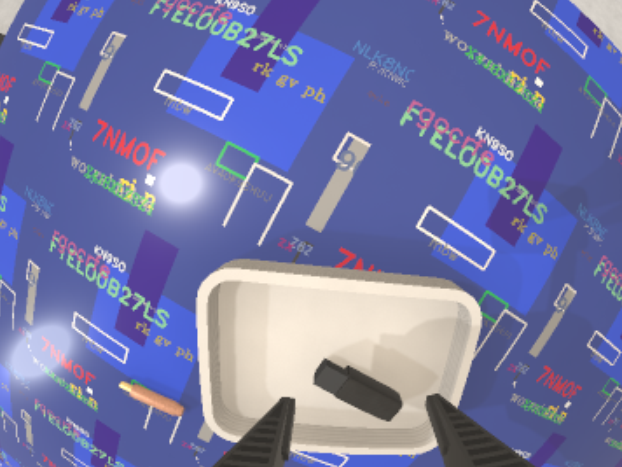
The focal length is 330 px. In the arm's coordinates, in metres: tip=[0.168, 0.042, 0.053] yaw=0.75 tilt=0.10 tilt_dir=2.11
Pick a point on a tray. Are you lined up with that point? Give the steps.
Tray: at (345, 329)
Going straight down, the gripper lands at: (347, 319)
Offset right in the image ~ -0.001 m
Offset up in the image ~ -0.007 m
Image right, in the arm's axes = (cos(yaw), sin(yaw)) = (cos(0.75), sin(0.75)) = (0.732, 0.682)
Image up, in the arm's axes = (-sin(yaw), cos(yaw)) = (-0.682, 0.732)
Move = offset right * image right + offset up * image up = -0.001 * (0.732, 0.682) + (-0.007) * (-0.682, 0.732) = (0.004, -0.006) m
New position = tip + move = (0.168, 0.042) + (0.004, -0.006) = (0.172, 0.036) m
Length of the move = sqrt(0.004**2 + (-0.006)**2) = 0.007 m
Lined up (within 0.02 m)? 0.007 < 0.02, so yes
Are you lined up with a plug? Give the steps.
Plug: at (359, 390)
Going straight down, the gripper lands at: (347, 319)
Offset right in the image ~ 0.006 m
Offset up in the image ~ -0.038 m
Image right, in the arm's axes = (cos(yaw), sin(yaw)) = (cos(0.75), sin(0.75)) = (0.732, 0.682)
Image up, in the arm's axes = (-sin(yaw), cos(yaw)) = (-0.682, 0.732)
Move = offset right * image right + offset up * image up = 0.006 * (0.732, 0.682) + (-0.038) * (-0.682, 0.732) = (0.030, -0.024) m
New position = tip + move = (0.168, 0.042) + (0.030, -0.024) = (0.198, 0.018) m
Length of the move = sqrt(0.030**2 + (-0.024)**2) = 0.038 m
Lined up (within 0.02 m)? 0.038 >= 0.02, so no
